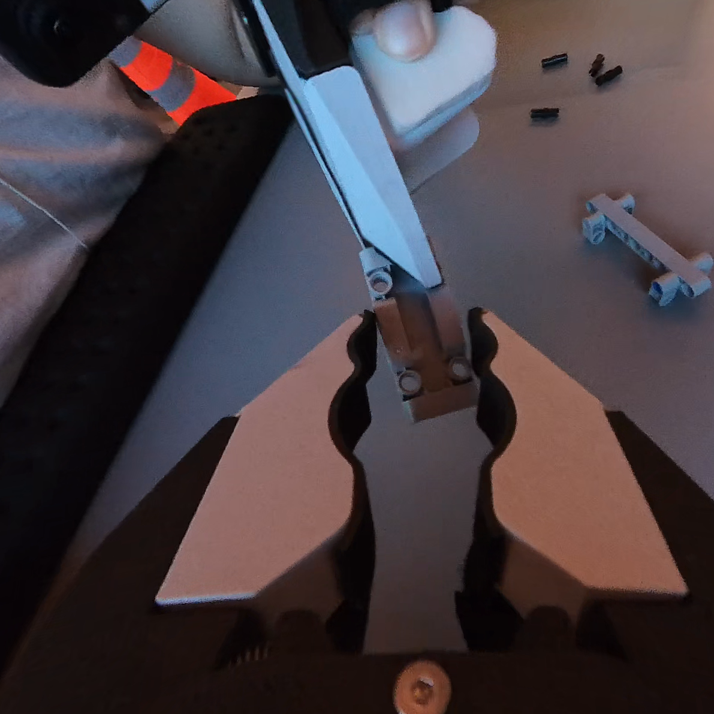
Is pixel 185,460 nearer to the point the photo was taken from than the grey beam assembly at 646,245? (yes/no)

Yes.

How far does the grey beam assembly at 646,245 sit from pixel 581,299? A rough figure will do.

3 cm.

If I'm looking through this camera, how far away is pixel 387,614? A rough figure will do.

17 cm.

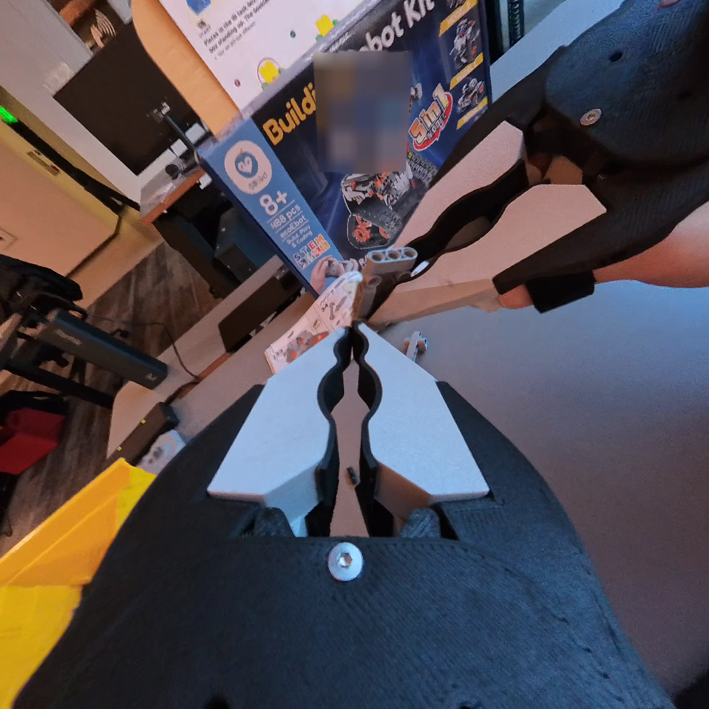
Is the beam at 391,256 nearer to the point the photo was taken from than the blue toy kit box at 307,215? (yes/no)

Yes.

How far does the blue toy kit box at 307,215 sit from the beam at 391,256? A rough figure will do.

26 cm.

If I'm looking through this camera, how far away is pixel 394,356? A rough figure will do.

11 cm.

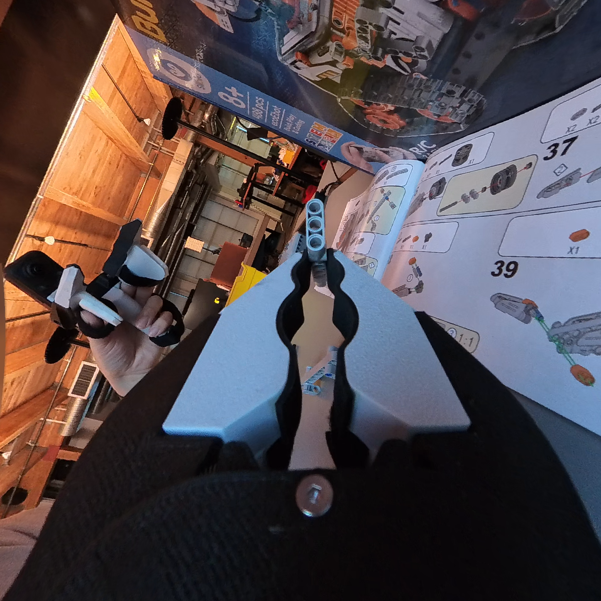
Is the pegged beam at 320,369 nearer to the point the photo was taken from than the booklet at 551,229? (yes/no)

No.

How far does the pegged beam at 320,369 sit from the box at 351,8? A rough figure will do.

22 cm.

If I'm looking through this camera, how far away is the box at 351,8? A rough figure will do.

11 cm.

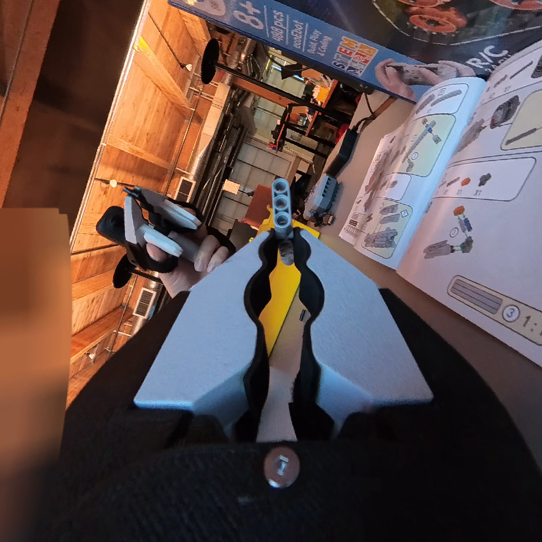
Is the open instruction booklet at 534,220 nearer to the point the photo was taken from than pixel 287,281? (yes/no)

Yes.

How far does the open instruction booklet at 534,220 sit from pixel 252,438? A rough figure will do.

39 cm.

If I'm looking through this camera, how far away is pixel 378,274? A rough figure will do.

22 cm.

